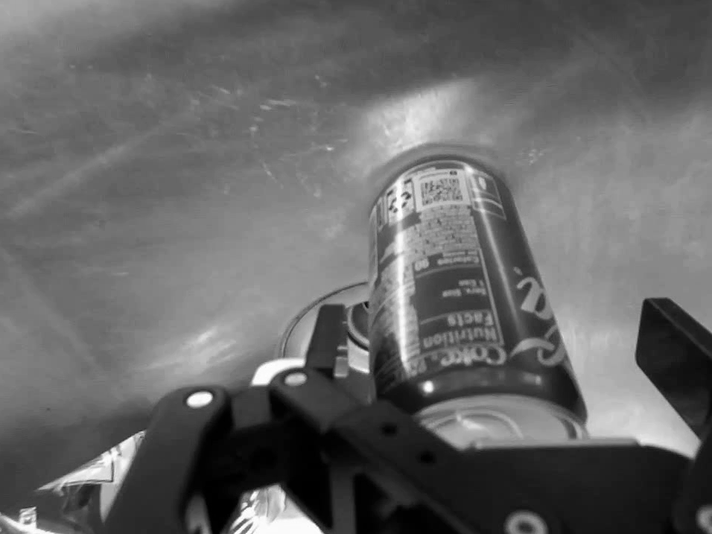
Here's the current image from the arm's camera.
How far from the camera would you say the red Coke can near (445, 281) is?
14.6 centimeters
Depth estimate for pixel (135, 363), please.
24.3 centimeters
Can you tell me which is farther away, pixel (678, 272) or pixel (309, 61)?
pixel (678, 272)
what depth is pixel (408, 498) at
7.9 centimeters
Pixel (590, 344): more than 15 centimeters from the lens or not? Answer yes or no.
yes
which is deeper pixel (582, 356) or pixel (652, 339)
pixel (582, 356)
